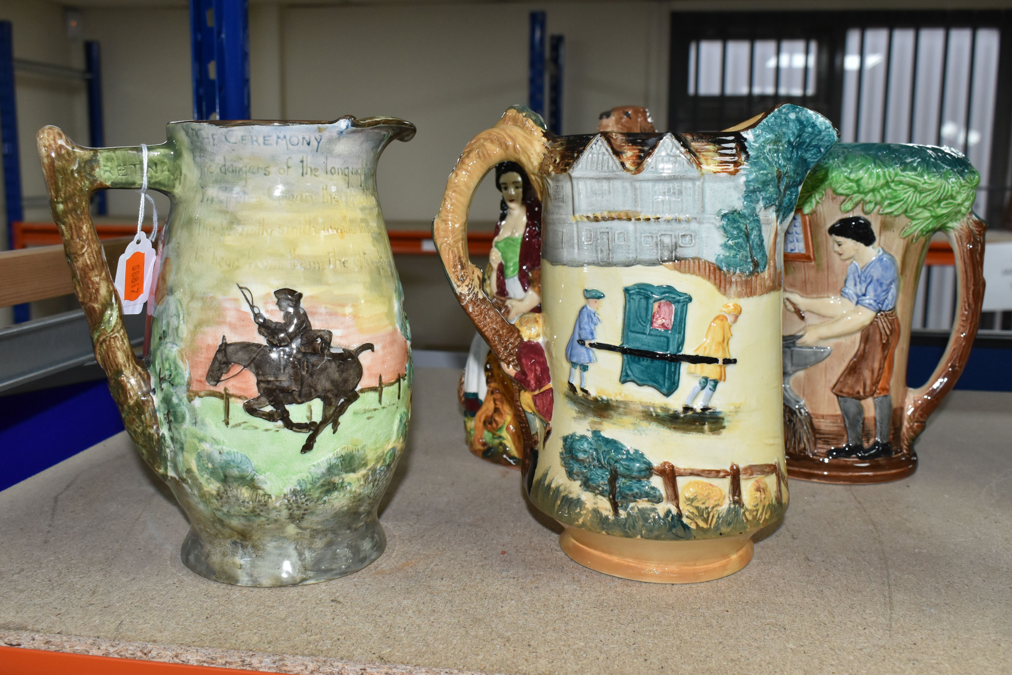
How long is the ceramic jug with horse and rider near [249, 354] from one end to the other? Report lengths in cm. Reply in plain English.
I'd guess 21.6 centimetres.
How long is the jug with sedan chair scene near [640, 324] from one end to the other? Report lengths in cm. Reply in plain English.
I'd guess 20.9 centimetres.
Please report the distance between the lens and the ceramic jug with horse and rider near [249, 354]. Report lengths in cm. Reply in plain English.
Maybe 59.0 centimetres.
